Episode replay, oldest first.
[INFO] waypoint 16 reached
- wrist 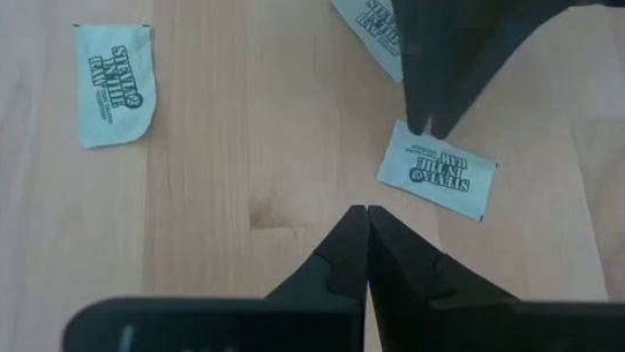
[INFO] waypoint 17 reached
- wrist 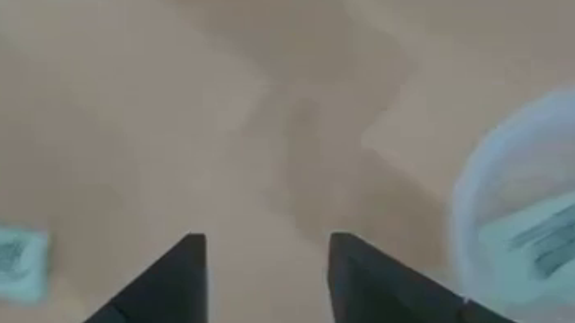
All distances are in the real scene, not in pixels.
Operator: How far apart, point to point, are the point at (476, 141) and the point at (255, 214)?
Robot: 0.101 m.
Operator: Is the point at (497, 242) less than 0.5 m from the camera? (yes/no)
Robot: Yes.
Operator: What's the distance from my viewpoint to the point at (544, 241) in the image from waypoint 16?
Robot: 0.195 m.
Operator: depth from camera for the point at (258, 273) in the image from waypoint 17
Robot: 0.237 m.
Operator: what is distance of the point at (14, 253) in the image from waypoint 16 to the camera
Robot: 0.157 m.
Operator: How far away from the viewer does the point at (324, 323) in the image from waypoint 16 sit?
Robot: 0.034 m.
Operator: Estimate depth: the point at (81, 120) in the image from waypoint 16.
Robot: 0.173 m.
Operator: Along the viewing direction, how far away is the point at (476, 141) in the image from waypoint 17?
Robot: 0.241 m.
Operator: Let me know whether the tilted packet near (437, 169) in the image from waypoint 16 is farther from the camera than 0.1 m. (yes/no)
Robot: Yes.
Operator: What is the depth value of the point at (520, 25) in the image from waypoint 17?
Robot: 0.248 m.
